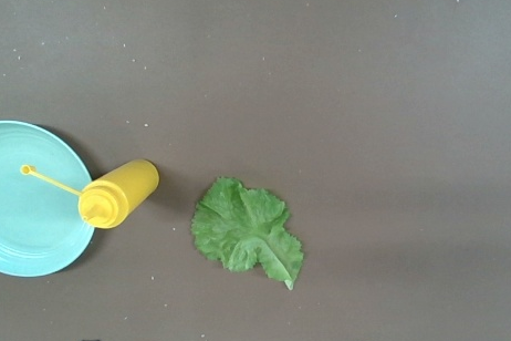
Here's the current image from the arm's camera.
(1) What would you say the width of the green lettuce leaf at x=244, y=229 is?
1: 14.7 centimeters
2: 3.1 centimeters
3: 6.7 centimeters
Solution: 1: 14.7 centimeters
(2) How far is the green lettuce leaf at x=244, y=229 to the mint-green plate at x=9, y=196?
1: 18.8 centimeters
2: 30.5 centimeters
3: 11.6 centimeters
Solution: 2: 30.5 centimeters
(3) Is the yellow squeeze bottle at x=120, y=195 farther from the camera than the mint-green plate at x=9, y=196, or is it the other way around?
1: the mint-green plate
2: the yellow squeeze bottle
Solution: 1: the mint-green plate
